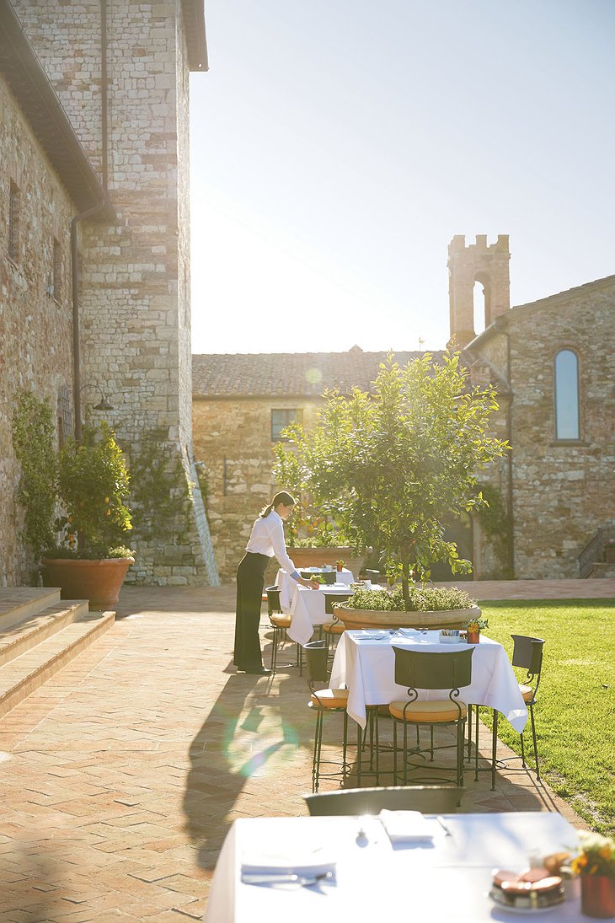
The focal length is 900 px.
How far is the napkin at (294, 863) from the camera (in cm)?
212.7
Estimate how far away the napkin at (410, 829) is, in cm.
235.4
